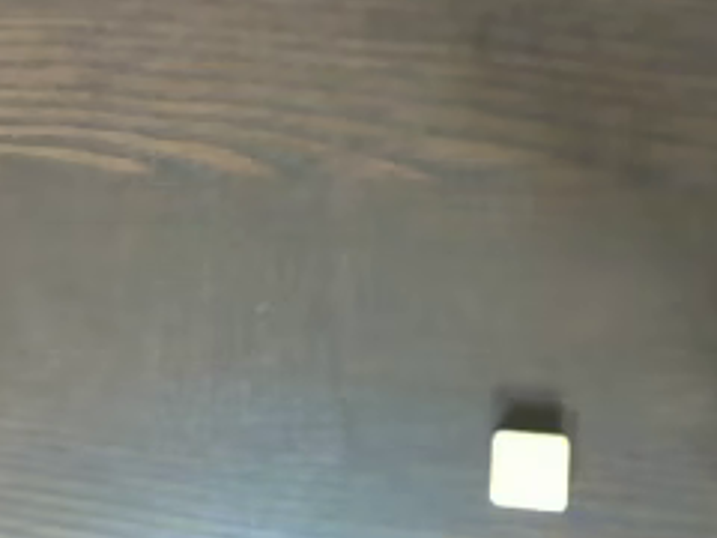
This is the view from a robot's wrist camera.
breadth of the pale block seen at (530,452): 31 mm
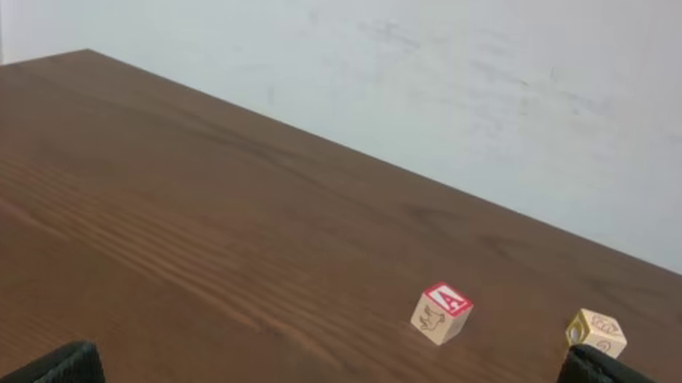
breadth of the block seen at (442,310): 38 mm
